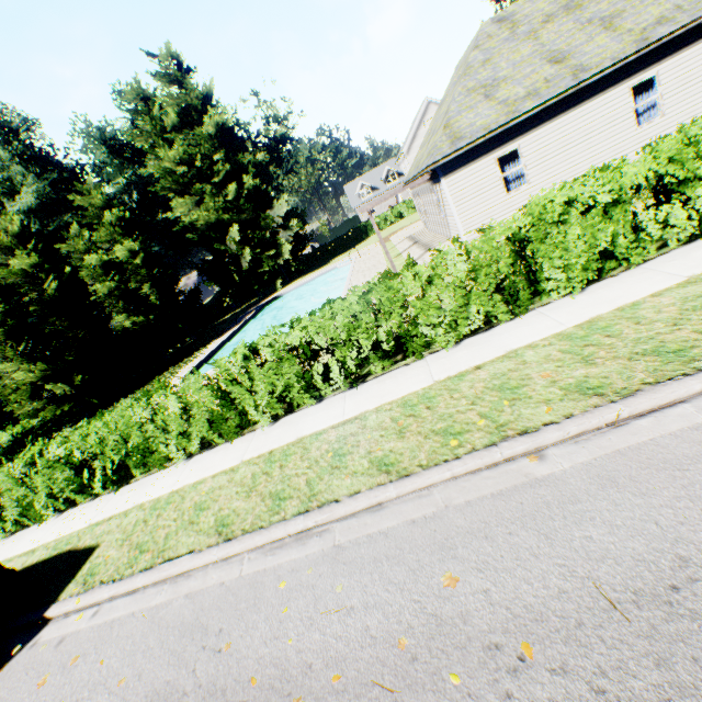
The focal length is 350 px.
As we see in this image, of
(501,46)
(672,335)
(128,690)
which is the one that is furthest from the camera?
(501,46)

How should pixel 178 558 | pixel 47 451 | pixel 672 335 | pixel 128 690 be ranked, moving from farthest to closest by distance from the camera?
pixel 47 451 → pixel 178 558 → pixel 672 335 → pixel 128 690

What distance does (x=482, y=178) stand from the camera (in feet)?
46.1

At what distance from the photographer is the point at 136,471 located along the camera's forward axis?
8555 millimetres

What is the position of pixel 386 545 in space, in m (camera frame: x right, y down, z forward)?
(0.38, 2.08, 3.75)

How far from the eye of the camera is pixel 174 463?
840 cm

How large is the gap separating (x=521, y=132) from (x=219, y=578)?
1656 centimetres

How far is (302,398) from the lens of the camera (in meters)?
7.39

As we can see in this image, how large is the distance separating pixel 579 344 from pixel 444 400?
2047 mm

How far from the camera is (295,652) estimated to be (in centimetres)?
321

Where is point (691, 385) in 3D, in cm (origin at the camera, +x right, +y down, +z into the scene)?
(346, 35, 357)

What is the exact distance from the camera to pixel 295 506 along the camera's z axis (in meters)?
4.86

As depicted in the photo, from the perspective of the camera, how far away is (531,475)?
367 cm

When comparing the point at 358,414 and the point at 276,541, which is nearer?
the point at 276,541

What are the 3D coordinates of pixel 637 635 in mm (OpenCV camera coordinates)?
(1850, 1836, 2264)

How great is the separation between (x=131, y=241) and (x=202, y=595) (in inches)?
1345

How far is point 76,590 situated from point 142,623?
2.12 metres

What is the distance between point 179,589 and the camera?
468cm

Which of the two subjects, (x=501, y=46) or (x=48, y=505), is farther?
(x=501, y=46)

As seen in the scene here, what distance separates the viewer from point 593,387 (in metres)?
4.16

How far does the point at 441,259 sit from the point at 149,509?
7614mm

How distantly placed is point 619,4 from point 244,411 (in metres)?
20.1
